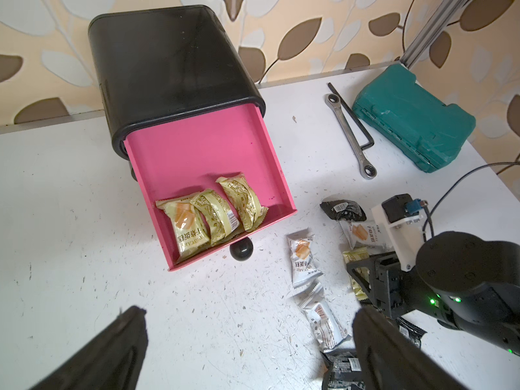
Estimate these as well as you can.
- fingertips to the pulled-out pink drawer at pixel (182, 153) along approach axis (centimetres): 22.3
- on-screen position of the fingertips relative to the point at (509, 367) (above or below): above
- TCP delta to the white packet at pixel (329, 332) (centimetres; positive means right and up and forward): [11.8, -23.7, 14.3]
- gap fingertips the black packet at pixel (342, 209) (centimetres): 34.6
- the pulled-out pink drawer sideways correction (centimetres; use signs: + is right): -9.4
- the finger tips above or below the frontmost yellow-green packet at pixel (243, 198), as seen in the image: below
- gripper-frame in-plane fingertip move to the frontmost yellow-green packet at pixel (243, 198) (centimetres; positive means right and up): [-1.1, -4.7]
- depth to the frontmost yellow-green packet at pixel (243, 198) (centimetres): 28.7
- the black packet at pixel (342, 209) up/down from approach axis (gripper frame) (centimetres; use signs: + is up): -11.6
